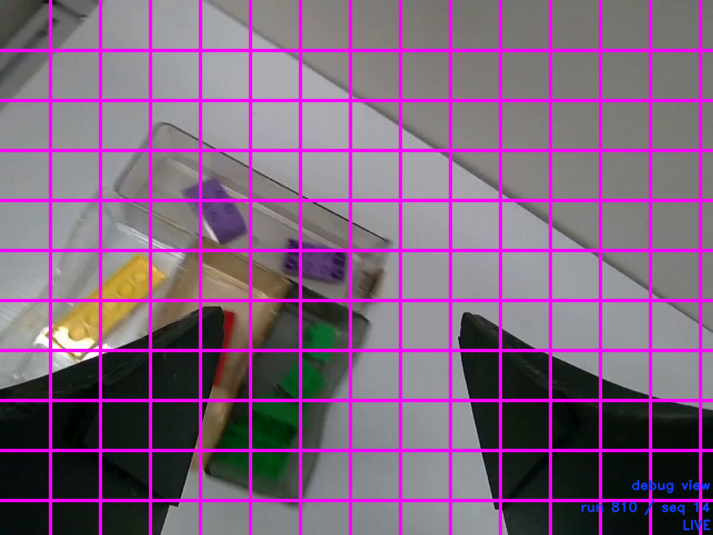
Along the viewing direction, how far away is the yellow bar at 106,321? 362 mm.
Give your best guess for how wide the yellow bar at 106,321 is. 33 mm.
